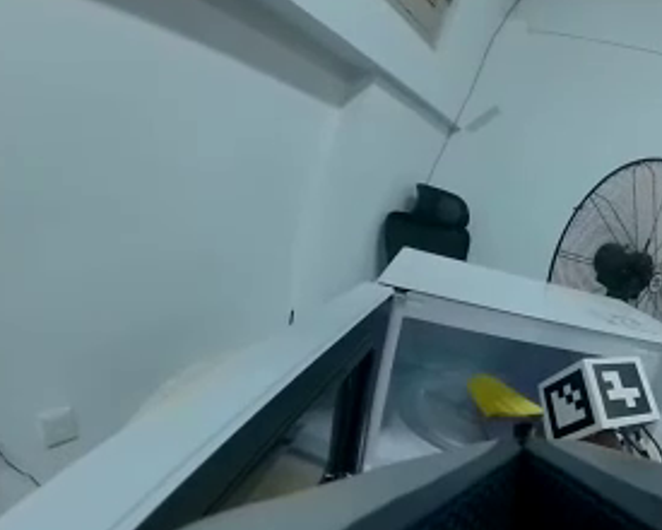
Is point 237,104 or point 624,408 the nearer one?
point 624,408

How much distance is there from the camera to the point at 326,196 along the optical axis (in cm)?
138.1

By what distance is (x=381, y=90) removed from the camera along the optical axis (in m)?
1.297

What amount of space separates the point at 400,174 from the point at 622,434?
1.428 m

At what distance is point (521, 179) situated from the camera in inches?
61.08

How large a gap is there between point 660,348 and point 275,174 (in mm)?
1175

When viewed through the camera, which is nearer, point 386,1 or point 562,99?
point 386,1

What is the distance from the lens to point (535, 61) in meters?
1.479

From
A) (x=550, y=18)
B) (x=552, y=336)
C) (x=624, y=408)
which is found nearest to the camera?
(x=624, y=408)

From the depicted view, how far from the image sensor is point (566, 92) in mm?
1384

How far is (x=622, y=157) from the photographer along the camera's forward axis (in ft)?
4.005

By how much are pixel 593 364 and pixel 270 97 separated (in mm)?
1145

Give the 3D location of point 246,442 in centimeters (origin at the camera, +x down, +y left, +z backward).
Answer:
(6.6, 3.6, -14.3)

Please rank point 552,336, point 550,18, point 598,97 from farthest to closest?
point 550,18 → point 598,97 → point 552,336

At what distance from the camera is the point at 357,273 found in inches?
60.93

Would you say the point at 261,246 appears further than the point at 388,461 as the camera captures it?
Yes

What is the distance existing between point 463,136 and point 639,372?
1.740m

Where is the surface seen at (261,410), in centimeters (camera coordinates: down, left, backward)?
(5.7, 3.0, -15.2)

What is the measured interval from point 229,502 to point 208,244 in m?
1.076

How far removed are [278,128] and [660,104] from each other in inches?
63.45

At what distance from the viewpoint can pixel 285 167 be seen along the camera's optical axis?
1.272 meters

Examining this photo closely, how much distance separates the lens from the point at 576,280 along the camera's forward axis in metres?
0.990

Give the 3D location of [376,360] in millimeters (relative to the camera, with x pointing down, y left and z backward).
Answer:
(89, -39, -344)
